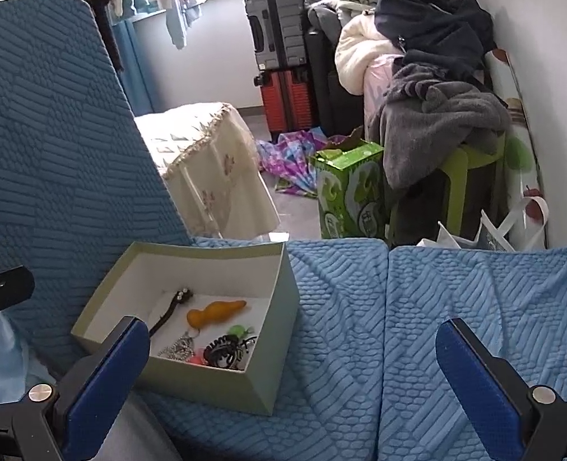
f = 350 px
Measured from the camera, pixel (63, 71) is 14 inches away.
Of pixel (235, 452) and pixel (482, 422), the one nearer the lens is pixel (482, 422).
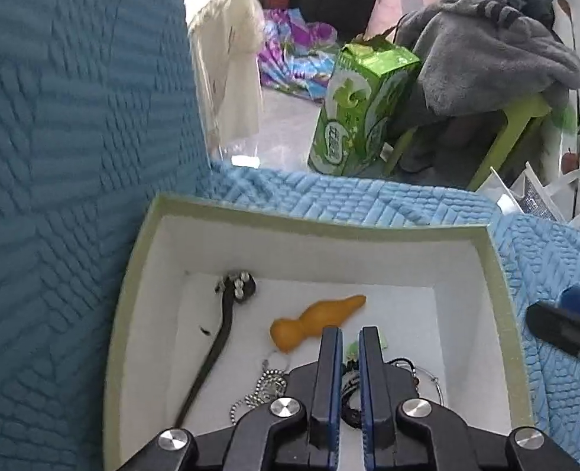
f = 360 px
Measured from the camera, pixel (297, 118) is 43 inches away.
Of pixel (151, 178) and pixel (98, 42), the one nearer the lens is pixel (98, 42).
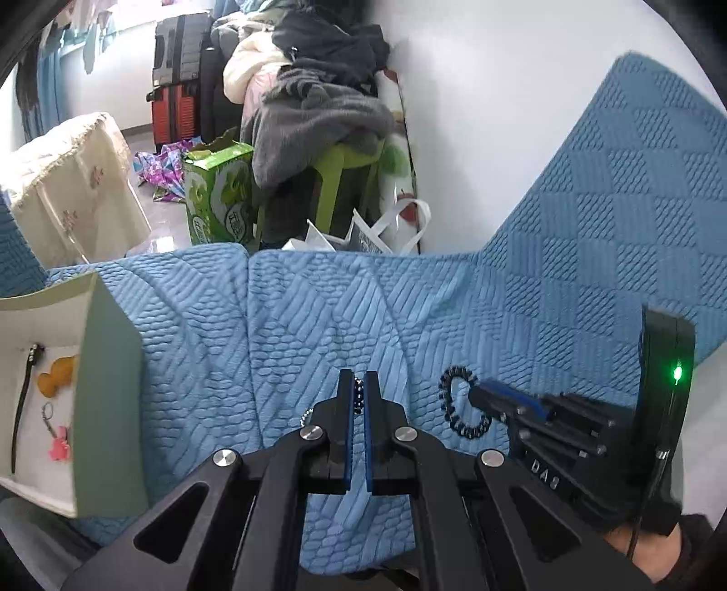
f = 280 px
Measured from the camera, pixel (204, 89) is 34 inches away.
